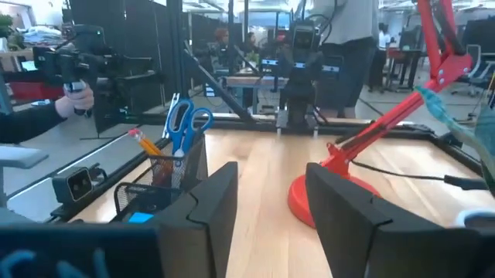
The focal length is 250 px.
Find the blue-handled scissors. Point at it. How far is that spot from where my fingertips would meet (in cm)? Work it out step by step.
Where the fingertips would meet: pixel (272, 183), depth ≈ 10.9 cm
Blue-handled scissors: pixel (184, 130), depth ≈ 42.7 cm
Forward = object depth - fingertip depth = 42.7 - 10.9 = 31.8 cm
Right of the fingertips ≈ -11.6 cm
Down from the fingertips ≈ -3.5 cm
Distance = √(forward² + right² + down²) = √(31.8² + (-11.6)² + (-3.5)²) = 34.0 cm
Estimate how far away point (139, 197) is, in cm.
36.8
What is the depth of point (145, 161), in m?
0.580
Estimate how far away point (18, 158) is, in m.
0.713
